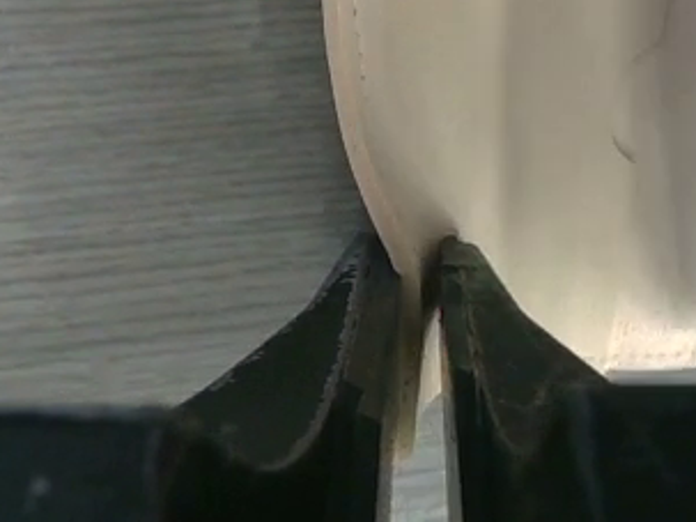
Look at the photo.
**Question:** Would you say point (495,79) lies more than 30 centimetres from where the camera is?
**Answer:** no

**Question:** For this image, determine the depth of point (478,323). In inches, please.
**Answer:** 4.1 inches

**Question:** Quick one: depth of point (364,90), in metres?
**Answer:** 0.138 metres

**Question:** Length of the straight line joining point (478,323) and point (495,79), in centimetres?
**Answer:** 5.1 centimetres

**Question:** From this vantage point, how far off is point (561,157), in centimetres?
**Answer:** 14.6 centimetres

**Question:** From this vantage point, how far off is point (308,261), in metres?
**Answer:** 0.155 metres

